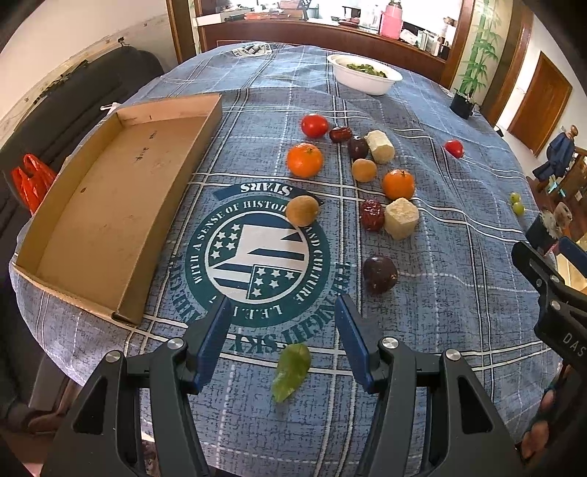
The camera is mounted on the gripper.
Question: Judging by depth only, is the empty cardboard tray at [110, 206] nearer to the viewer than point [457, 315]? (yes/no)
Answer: No.

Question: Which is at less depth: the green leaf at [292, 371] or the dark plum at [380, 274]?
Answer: The green leaf.

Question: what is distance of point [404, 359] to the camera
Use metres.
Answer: 0.064 meters.

